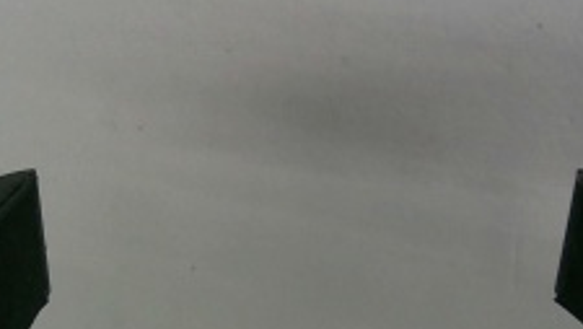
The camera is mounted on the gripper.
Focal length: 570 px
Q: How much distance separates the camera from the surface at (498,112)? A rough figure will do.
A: 13 centimeters.
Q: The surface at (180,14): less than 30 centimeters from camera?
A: Yes.
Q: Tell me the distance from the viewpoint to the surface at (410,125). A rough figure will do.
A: 13 centimeters.
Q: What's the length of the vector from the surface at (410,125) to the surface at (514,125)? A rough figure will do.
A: 2 centimeters.
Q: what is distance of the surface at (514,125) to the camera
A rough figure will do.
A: 13 centimeters.
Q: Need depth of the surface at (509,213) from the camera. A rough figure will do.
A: 13 centimeters.
